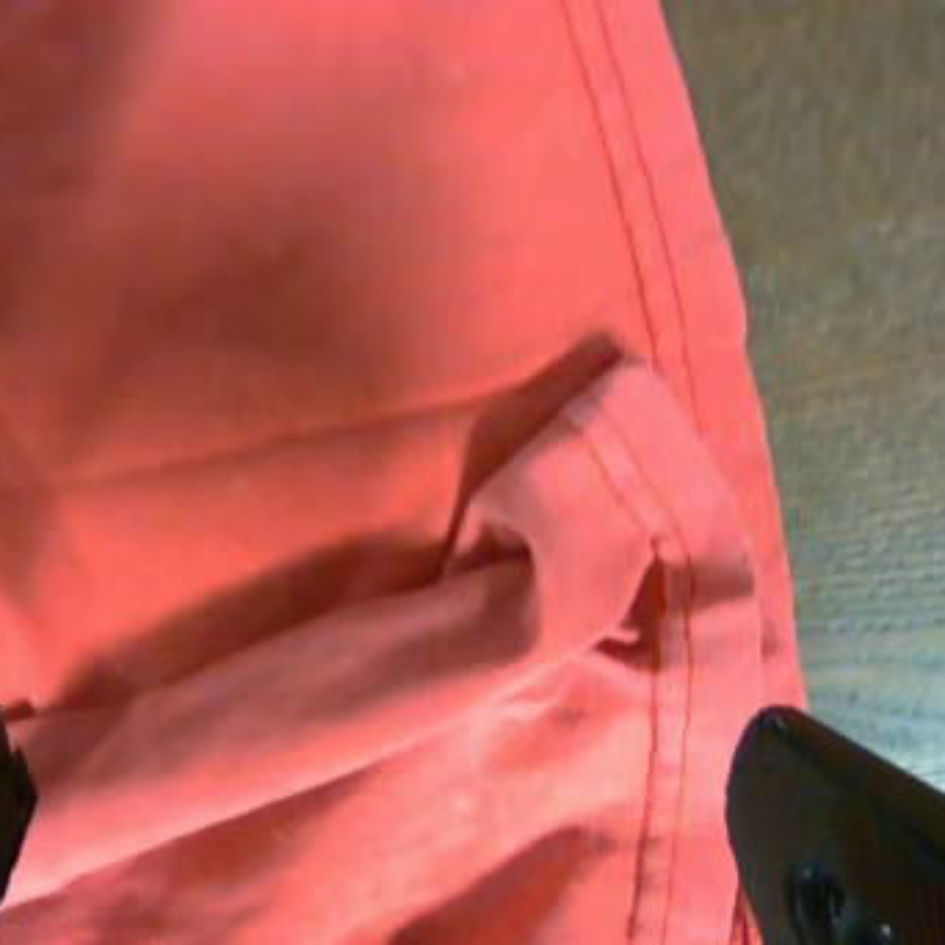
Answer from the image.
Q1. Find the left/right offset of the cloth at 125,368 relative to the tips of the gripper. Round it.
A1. 0.06 m to the left.

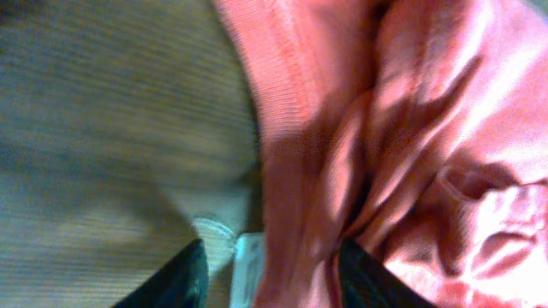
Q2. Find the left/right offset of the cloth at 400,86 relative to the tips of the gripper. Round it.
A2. 0.05 m to the right.

